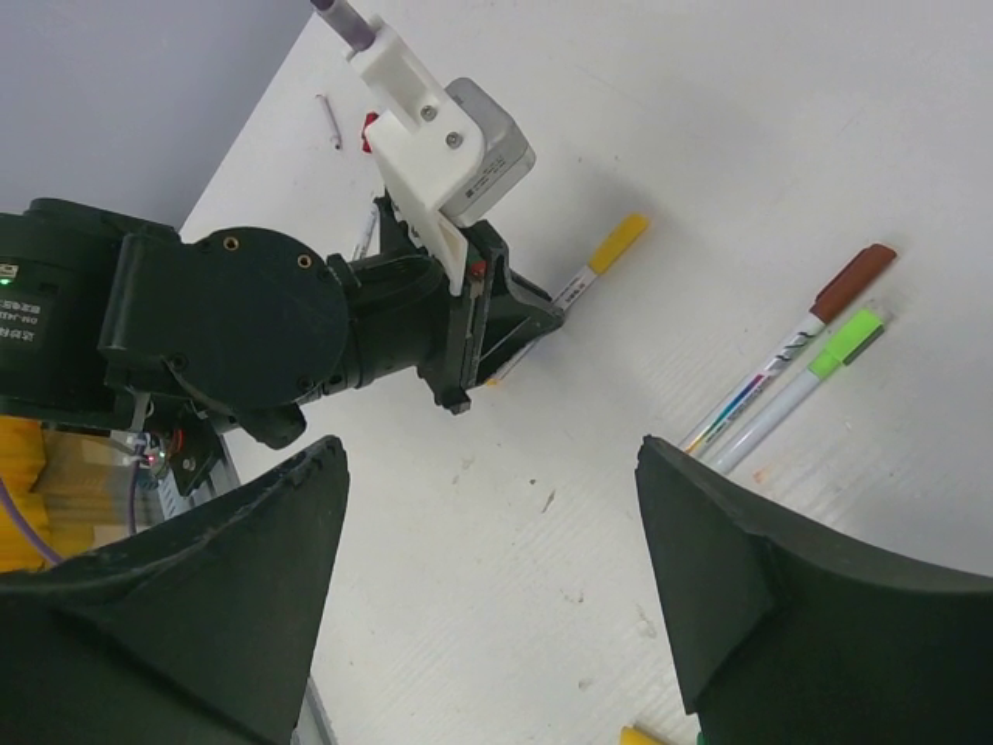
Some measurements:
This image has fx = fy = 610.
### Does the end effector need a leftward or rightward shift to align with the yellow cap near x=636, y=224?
Right.

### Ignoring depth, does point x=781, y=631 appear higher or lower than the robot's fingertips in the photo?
Lower.

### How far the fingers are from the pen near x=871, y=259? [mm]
221 mm.

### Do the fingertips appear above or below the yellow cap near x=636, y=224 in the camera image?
Below.

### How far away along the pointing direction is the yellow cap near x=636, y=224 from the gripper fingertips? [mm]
218 mm.

